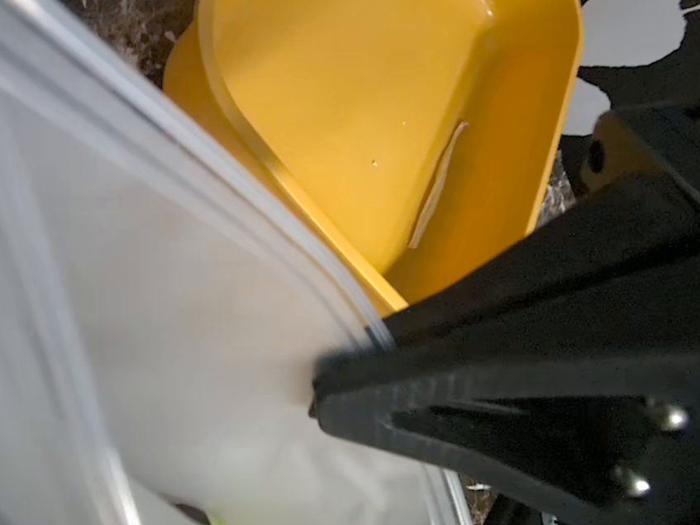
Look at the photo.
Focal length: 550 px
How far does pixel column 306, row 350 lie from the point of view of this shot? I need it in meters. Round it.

0.10 m.

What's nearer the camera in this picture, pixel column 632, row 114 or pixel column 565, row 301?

Pixel column 565, row 301.

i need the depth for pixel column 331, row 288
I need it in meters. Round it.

0.10 m.

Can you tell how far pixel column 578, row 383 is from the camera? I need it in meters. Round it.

0.09 m.

